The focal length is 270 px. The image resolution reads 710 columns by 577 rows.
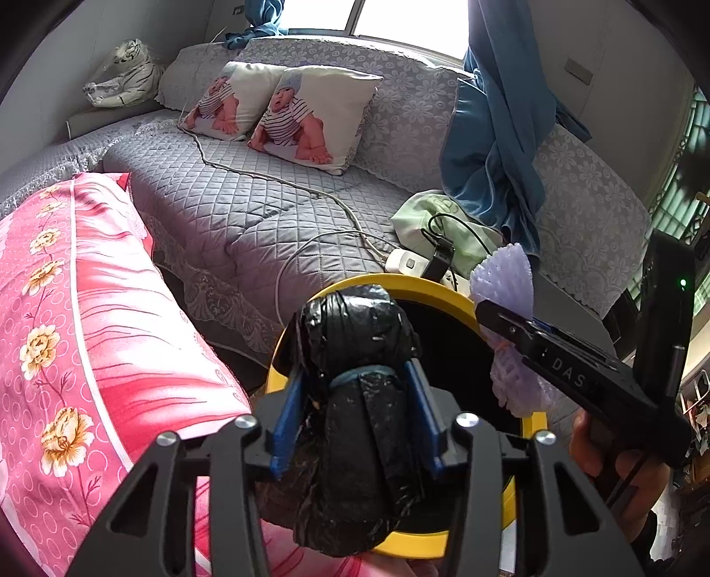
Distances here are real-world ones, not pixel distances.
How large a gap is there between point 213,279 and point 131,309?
331 mm

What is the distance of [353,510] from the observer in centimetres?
7.5

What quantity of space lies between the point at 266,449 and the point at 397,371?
66 millimetres

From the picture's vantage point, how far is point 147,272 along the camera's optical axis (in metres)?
0.234

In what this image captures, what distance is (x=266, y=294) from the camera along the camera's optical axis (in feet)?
1.492

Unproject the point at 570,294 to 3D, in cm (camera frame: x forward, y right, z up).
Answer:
(70.4, 72.2, 2.7)

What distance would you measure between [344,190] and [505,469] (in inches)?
28.89

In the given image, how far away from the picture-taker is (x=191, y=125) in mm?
789

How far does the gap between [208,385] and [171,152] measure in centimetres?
84.5

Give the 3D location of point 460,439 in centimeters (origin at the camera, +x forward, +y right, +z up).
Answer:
(7.2, 3.2, -4.2)

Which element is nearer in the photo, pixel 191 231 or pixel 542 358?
pixel 542 358

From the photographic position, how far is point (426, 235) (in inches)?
18.33

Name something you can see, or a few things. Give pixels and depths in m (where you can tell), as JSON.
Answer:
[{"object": "pink floral quilt", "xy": [88, 311]}, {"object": "yellow-rimmed bin", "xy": [426, 286], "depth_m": 0.299}]

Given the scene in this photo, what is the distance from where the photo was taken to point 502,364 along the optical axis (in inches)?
6.28

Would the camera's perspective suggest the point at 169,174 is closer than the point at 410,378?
No

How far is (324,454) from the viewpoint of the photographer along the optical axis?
0.087 metres

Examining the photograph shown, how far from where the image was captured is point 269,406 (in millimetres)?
88
